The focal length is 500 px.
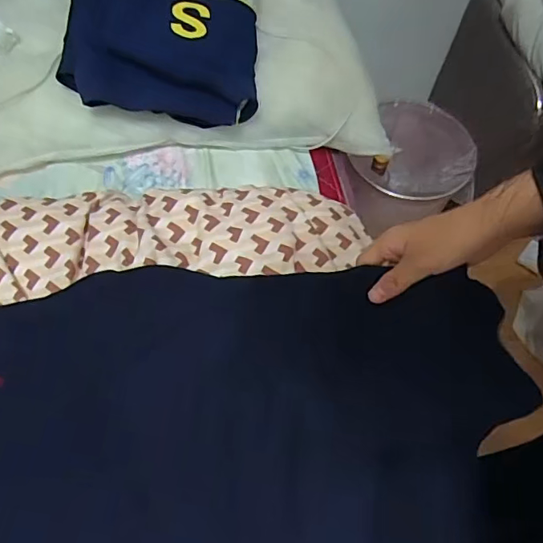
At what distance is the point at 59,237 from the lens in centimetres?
53.1

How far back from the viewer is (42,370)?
1.345 ft

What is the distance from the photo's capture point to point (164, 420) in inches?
15.10

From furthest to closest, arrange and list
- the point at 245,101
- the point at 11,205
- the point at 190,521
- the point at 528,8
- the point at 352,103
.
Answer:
the point at 528,8 > the point at 352,103 > the point at 245,101 > the point at 11,205 > the point at 190,521

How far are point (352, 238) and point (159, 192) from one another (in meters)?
0.225

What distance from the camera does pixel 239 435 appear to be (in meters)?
0.383

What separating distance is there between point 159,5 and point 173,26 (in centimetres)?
3.0

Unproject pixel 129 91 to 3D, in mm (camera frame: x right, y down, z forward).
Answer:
(-171, -216, 589)

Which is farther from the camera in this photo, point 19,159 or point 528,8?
point 528,8

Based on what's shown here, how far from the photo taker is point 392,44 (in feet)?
3.985

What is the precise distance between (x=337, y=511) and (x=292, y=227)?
0.280m

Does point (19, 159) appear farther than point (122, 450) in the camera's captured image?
Yes

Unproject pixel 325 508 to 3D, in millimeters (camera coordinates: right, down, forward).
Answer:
(37, 165, 360)

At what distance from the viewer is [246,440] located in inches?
14.98

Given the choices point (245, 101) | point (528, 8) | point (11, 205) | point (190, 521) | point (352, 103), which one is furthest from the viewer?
point (528, 8)

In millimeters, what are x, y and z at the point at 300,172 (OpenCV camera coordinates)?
(40, -140, 705)

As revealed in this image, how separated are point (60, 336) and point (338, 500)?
26.0cm

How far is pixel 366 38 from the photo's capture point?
119.9 cm

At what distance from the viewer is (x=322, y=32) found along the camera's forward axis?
730 millimetres

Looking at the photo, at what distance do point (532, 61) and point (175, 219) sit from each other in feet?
2.219

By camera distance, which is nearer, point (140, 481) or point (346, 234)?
point (140, 481)

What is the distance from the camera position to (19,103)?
62.3 cm

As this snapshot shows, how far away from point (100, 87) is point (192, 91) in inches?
4.27
